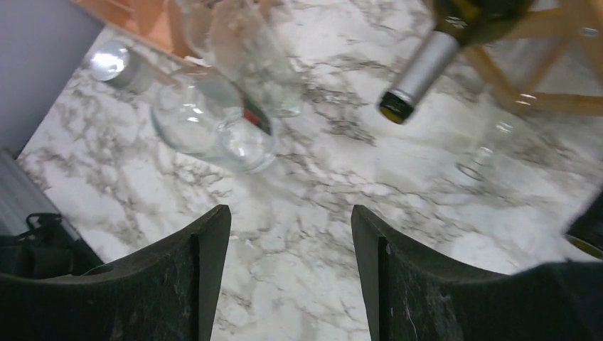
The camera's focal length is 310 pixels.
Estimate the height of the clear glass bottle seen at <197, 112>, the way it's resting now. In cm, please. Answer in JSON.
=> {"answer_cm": 23.4}
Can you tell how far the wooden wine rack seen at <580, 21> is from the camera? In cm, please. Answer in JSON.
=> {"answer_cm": 20.2}
